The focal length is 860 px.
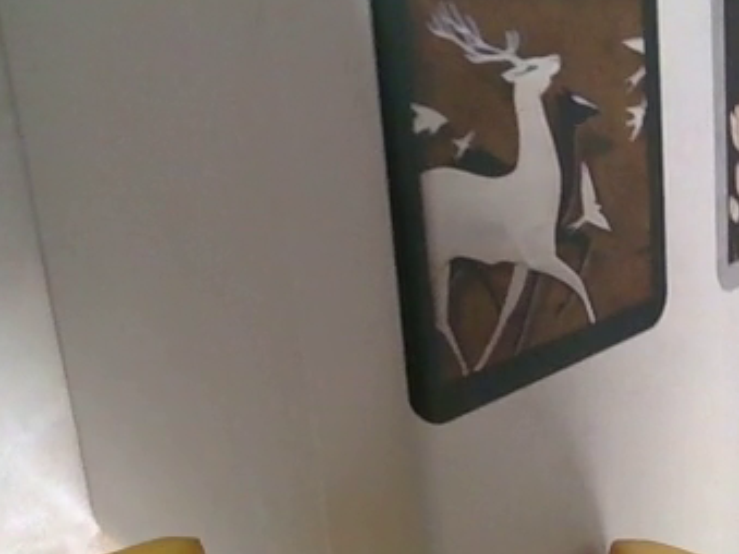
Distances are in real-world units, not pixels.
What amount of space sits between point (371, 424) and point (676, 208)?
0.147 ft

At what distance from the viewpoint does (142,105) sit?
0.317 ft

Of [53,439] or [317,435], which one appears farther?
[53,439]

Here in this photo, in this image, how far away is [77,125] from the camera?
112 mm

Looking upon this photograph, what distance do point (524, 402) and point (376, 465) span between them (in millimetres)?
15

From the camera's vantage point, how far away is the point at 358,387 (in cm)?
7.6

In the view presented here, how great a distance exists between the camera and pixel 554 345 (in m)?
0.083

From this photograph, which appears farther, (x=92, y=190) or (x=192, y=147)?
(x=92, y=190)

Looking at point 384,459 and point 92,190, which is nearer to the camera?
point 384,459

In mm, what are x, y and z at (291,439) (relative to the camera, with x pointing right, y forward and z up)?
(-8, 88, -17)

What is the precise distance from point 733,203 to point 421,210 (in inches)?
2.10

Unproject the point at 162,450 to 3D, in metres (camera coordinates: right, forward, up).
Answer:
(-0.027, 0.114, -0.023)

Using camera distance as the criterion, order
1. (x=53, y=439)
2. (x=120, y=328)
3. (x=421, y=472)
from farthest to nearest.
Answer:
(x=53, y=439) → (x=120, y=328) → (x=421, y=472)

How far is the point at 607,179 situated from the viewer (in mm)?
86

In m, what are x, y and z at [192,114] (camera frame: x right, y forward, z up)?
(-0.018, 0.088, 0.017)

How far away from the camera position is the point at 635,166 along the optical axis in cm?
8.9

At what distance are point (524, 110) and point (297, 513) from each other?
0.047 m

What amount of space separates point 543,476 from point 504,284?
0.066 feet

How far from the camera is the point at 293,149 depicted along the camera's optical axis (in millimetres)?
76

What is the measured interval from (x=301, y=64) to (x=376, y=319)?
0.073 ft

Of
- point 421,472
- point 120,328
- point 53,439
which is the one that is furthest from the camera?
point 53,439

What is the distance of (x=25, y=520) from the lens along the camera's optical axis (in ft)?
0.444

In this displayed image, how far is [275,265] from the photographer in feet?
0.272
